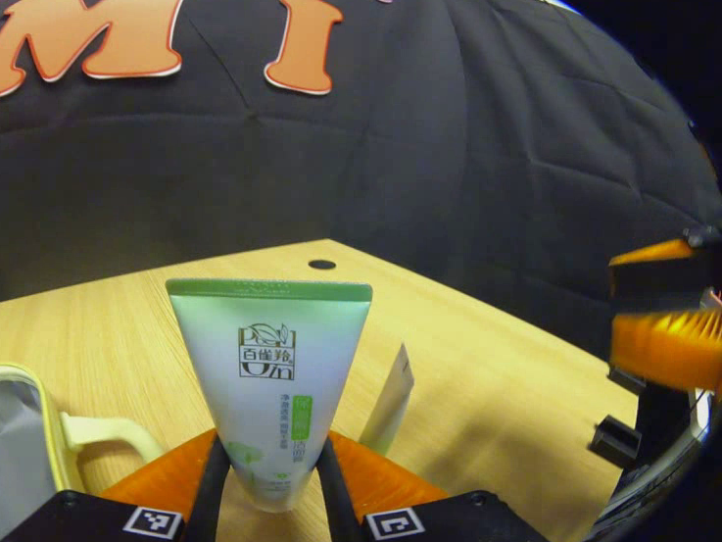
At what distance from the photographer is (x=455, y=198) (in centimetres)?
71.4

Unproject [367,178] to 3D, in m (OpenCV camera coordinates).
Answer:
(0.023, -0.222, 0.649)

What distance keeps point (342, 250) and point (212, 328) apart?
0.610 m

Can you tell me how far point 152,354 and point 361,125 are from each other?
2.001 feet

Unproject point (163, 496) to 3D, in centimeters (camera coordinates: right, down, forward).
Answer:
(-5.3, 7.7, 5.6)

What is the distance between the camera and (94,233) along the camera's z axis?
1.177 feet

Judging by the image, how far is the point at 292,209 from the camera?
0.629 m

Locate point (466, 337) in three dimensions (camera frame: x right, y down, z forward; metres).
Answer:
(0.150, 0.098, 0.407)

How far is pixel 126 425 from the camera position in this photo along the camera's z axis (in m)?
0.140

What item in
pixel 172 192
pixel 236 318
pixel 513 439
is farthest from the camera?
pixel 172 192

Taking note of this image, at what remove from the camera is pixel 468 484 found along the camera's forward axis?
0.613ft

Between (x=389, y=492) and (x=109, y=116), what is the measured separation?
0.554 m

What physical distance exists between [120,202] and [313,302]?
48.6cm

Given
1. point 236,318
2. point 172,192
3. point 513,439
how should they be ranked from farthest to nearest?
1. point 172,192
2. point 513,439
3. point 236,318

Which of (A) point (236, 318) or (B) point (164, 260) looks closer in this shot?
(A) point (236, 318)

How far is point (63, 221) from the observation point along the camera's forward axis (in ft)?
1.016

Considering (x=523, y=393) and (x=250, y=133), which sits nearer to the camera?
(x=523, y=393)

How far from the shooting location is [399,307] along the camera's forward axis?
0.463m

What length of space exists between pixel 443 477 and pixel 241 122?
62.9cm

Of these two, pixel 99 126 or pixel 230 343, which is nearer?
pixel 230 343

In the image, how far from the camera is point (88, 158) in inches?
11.96

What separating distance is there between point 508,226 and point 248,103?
0.697m

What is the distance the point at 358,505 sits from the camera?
2.77 inches
